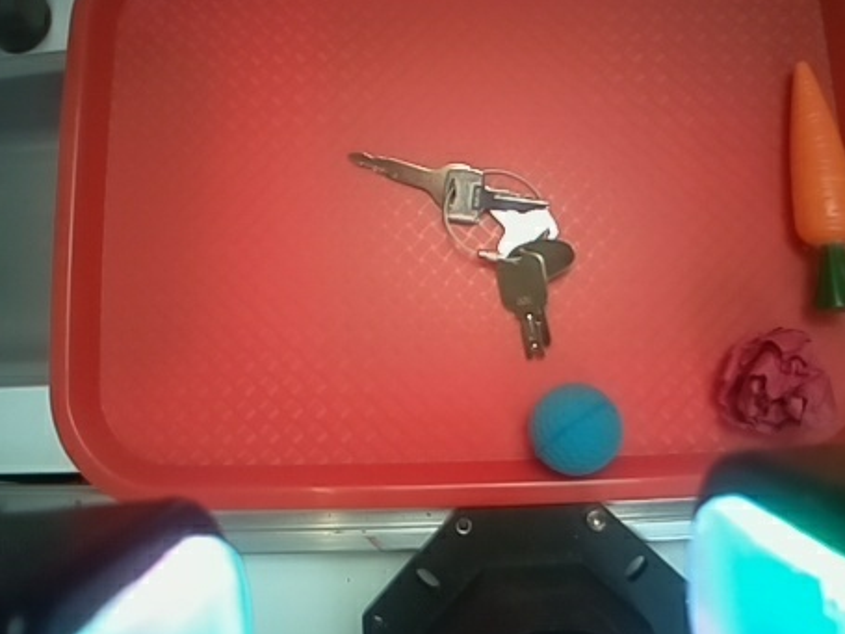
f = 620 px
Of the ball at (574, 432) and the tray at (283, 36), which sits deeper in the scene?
The tray
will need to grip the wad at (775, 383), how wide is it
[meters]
Around 0.05 meters
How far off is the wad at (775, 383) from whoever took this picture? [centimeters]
Around 25 centimeters
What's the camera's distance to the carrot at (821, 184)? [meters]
Around 0.28 meters
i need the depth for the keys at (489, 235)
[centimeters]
Around 30 centimeters
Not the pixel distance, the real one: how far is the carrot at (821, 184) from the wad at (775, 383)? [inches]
Around 4 inches
